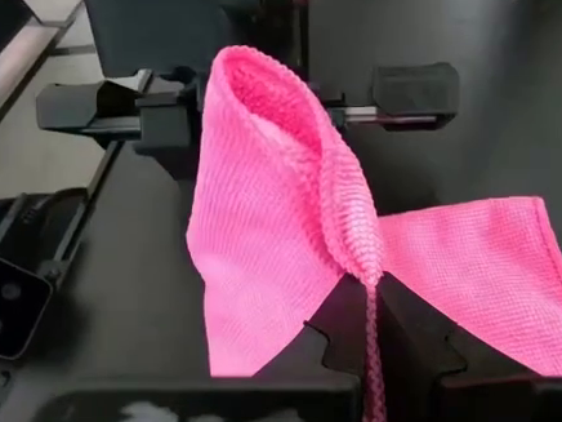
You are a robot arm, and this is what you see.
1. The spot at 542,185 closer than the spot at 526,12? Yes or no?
Yes
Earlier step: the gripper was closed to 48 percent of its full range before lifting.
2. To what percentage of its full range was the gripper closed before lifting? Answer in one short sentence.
The gripper was closed to 48 percent of its full range.
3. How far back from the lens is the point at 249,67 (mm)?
Approx. 118 mm
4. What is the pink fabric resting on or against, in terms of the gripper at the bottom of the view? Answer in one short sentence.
The pink fabric is between the black gripper jaws at the bottom of the view.
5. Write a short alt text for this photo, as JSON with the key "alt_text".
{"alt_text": "A bright pink textured cloth held up by a black gripper, with black equipment on a dark surface behind it."}
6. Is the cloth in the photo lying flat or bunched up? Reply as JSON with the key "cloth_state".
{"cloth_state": "bunched up"}
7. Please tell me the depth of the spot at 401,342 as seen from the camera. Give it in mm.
Approx. 72 mm
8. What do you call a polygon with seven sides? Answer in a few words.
A heptagon.
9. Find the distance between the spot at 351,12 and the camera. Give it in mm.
Approx. 315 mm
